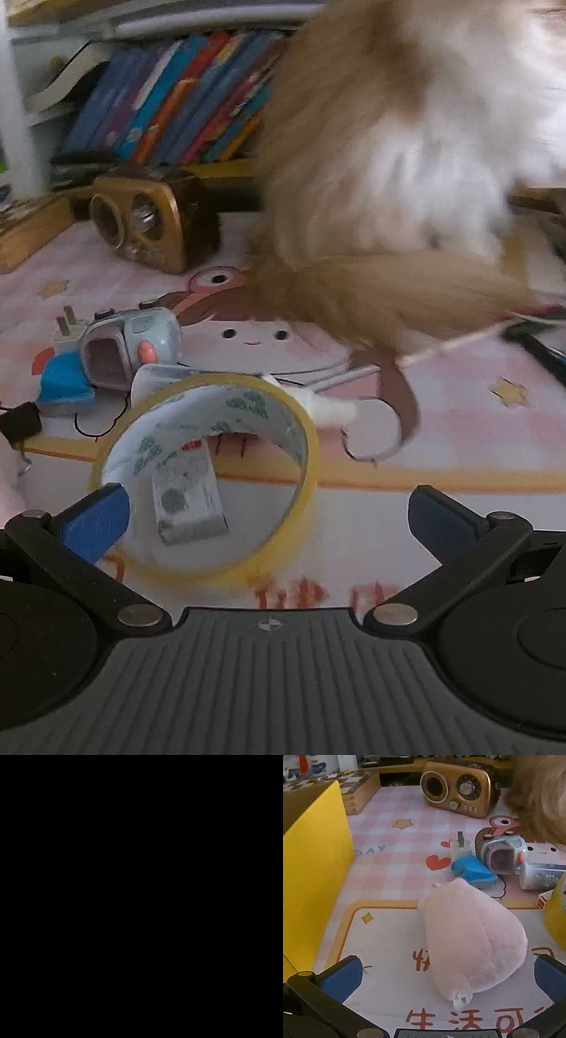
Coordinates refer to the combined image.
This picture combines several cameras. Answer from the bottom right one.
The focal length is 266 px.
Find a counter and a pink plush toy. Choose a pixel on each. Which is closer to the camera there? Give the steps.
Counter: at (384, 896), depth: about 30.6 cm
Pink plush toy: at (473, 936), depth: about 18.0 cm
Comparison: 18.0 < 30.6
Closer to the camera: pink plush toy
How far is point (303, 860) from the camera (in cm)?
22.5
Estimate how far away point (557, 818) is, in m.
0.382
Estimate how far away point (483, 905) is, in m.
0.196
